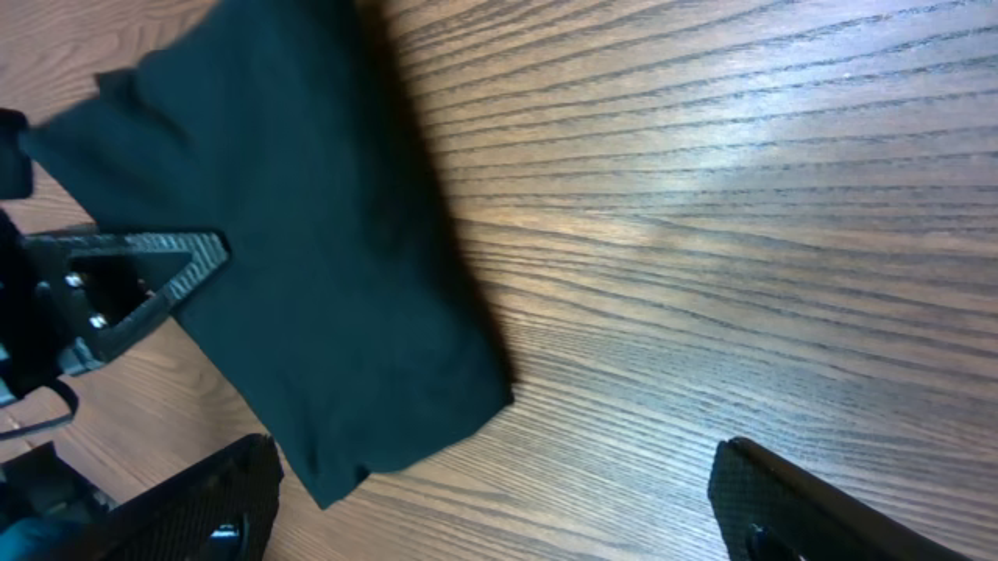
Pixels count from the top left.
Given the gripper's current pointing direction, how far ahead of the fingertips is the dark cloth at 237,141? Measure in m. Approx. 0.169 metres.
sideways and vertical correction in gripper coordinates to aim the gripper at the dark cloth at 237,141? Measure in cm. 12.2 centimetres left, 3.2 centimetres up.
